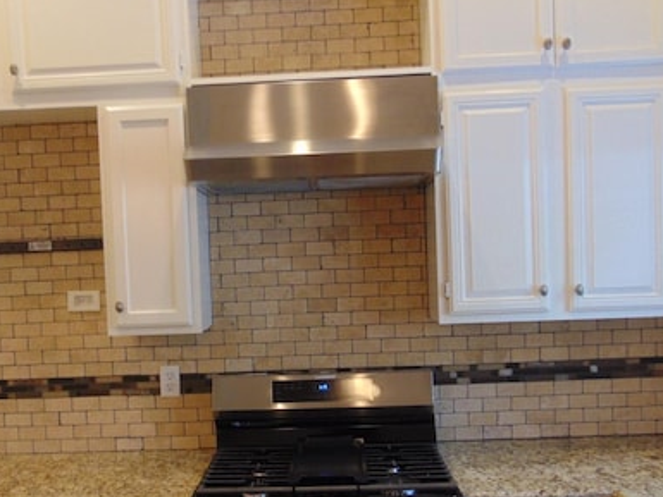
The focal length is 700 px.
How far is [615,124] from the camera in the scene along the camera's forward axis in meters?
2.24

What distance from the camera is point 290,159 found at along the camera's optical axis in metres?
2.07

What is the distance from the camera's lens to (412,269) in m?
2.52

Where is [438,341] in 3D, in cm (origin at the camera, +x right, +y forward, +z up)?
(38, 252, -34)

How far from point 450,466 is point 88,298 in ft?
4.56

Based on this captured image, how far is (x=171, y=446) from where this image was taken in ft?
8.15

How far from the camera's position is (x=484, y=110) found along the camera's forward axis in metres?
2.23

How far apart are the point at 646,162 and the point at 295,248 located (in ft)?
3.81

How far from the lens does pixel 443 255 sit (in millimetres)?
2234

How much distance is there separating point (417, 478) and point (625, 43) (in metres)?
1.46

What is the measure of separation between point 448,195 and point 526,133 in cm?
30

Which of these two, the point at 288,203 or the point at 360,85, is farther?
the point at 288,203

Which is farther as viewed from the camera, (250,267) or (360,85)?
(250,267)

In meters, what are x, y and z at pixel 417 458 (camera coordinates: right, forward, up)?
(0.27, 2.21, -0.67)

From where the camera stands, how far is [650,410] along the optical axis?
253 cm

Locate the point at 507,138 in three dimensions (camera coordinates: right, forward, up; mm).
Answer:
(540, 2227, 336)

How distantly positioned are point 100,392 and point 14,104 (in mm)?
1039

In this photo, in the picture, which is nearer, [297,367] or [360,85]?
[360,85]

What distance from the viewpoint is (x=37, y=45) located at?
2.18 meters

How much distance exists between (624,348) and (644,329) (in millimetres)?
97

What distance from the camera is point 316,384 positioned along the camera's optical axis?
2397mm
